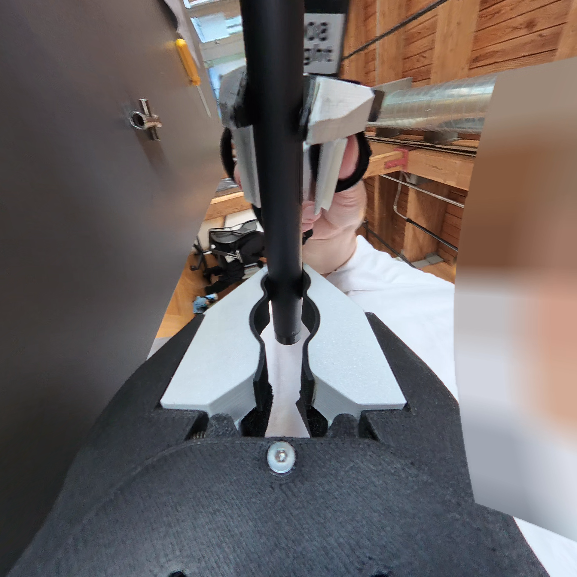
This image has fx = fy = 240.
camera-to-pixel (288, 288) distance:
11.7 cm
camera-to-pixel (273, 439) distance:
5.3 cm
the yellow-handled screwdriver @ (187, 62) compared to pixel (300, 176), nearer:
Pixel (300, 176)
pixel (319, 33) distance from viewpoint:
16.4 cm
